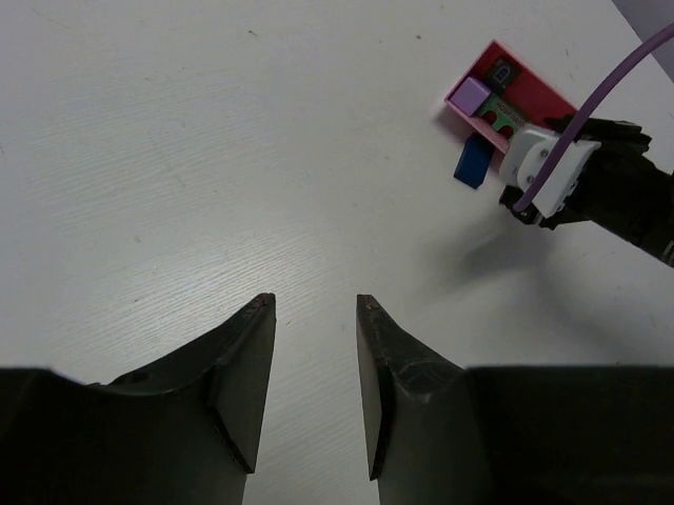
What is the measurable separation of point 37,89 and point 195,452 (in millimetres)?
420

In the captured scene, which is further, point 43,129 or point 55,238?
point 43,129

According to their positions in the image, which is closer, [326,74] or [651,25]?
[326,74]

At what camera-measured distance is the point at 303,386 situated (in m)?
0.341

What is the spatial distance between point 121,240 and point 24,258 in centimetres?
7.0

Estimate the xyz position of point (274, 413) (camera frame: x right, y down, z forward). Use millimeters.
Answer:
(-44, 126, 329)

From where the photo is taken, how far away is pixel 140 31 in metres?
0.409

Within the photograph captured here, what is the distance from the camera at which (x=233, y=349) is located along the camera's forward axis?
0.298 feet

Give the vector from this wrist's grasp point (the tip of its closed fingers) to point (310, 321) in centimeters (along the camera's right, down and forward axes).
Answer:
(-1.1, 4.0, 21.0)

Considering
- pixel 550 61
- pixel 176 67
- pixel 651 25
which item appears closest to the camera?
pixel 176 67

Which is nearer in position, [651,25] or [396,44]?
[396,44]

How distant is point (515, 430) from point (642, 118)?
721 millimetres

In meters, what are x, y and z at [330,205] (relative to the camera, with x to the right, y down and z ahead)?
(0.001, -0.049, 0.401)

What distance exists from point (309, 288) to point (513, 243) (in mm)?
233

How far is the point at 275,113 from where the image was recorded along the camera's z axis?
0.419 metres

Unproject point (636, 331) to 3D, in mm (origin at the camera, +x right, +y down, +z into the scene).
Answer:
(338, 83, 450)

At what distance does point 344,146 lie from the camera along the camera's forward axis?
1.402ft

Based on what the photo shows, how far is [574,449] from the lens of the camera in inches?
1.18

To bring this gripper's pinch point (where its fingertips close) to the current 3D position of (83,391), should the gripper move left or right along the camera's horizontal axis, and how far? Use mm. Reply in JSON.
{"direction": "left", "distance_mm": 19}

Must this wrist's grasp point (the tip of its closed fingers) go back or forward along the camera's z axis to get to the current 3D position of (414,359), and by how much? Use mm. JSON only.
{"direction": "back", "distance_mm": 64}

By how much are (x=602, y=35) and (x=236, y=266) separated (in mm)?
650

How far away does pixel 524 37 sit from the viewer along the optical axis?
0.563 meters

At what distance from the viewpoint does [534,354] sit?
40.8cm

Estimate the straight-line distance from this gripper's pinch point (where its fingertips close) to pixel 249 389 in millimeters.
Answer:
50

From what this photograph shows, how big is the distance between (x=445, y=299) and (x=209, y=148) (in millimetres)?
268

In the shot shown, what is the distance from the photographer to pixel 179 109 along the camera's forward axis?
392mm

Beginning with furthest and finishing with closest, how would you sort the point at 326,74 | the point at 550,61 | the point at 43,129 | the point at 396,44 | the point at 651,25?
the point at 651,25 > the point at 550,61 > the point at 396,44 > the point at 326,74 > the point at 43,129
